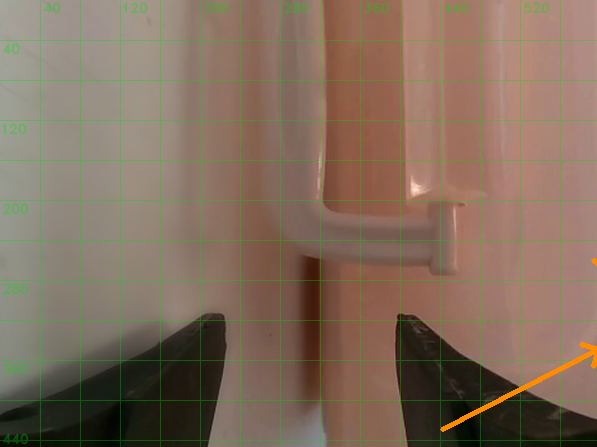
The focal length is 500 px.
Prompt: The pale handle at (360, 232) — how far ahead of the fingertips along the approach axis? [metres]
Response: 0.014

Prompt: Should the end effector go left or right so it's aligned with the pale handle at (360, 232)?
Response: right

